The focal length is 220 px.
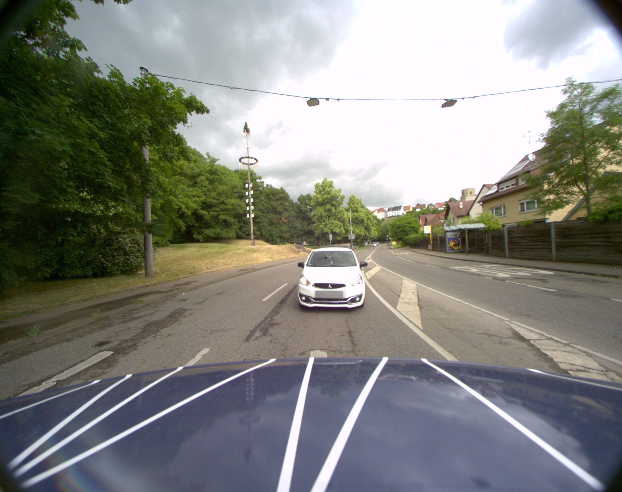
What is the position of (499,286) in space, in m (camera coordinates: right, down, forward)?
(6.88, 1.40, 8.00)

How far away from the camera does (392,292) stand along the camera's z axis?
7.36 meters

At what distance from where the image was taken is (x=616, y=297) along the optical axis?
5860 mm

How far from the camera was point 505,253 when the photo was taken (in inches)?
578

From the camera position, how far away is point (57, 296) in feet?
23.6

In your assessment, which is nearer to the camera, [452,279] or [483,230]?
[452,279]

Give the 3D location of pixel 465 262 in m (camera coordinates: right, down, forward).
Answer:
(11.01, 0.99, 15.67)

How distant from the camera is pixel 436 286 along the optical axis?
8.26 metres

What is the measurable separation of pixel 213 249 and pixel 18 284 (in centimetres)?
2045

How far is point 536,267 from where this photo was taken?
426 inches

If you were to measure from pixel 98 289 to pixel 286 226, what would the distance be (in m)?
53.6

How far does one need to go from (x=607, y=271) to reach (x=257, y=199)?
47991mm

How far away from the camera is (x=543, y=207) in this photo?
1266 cm

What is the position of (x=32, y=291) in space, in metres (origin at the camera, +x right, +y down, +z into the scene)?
(-9.95, 1.54, 7.77)

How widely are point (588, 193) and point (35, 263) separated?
2100cm

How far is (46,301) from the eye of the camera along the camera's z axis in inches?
268

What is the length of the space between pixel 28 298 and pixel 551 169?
22.4m

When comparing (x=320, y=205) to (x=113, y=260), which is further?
(x=320, y=205)

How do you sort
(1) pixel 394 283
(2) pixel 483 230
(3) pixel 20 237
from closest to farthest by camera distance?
(3) pixel 20 237
(1) pixel 394 283
(2) pixel 483 230

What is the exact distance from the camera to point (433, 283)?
8746 mm

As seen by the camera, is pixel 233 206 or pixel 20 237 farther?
pixel 233 206

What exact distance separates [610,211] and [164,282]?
63.0 feet

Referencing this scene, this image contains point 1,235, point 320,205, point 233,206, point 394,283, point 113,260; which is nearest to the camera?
point 1,235
